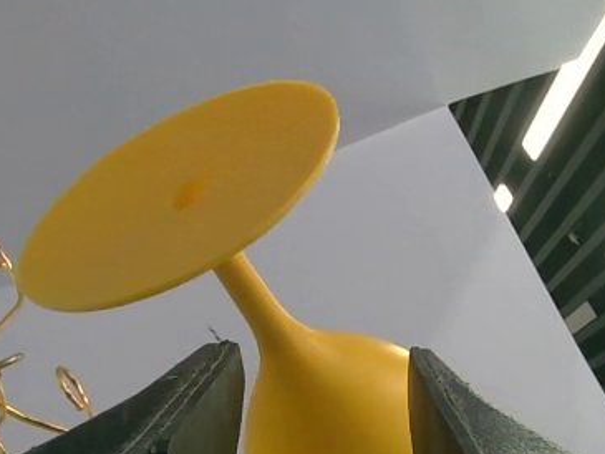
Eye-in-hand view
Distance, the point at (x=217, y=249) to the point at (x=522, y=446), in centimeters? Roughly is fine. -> I'd say 6 cm.
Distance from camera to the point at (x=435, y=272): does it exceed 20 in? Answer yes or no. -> Yes
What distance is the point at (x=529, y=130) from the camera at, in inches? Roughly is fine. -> It's roughly 113 in from the lens.
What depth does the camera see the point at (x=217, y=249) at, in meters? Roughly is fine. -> Close to 0.11 m.
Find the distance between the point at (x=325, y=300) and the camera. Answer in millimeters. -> 952 mm from the camera.
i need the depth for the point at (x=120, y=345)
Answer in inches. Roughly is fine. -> About 37 in.
